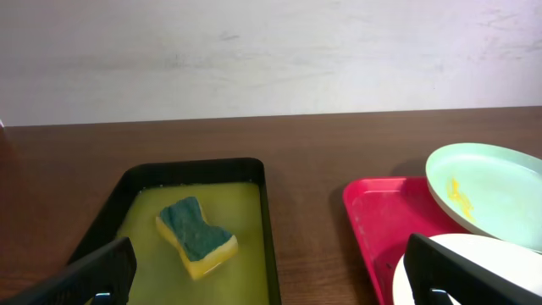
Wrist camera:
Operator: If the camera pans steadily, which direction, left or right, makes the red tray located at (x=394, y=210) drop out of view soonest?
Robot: left
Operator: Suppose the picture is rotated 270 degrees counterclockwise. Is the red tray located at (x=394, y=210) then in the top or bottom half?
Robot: bottom
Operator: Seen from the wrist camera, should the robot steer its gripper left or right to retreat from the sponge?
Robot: right
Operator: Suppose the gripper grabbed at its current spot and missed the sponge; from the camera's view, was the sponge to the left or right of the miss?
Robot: left
